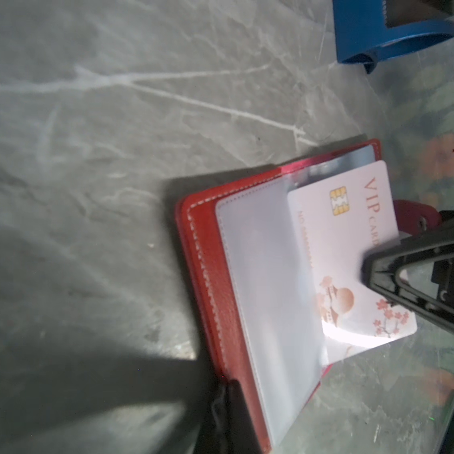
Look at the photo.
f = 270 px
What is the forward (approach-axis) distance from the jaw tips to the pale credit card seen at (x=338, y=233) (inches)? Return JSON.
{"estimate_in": 2.0}
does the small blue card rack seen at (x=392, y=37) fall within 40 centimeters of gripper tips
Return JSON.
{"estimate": true}
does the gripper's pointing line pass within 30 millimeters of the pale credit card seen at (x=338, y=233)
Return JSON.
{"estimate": false}
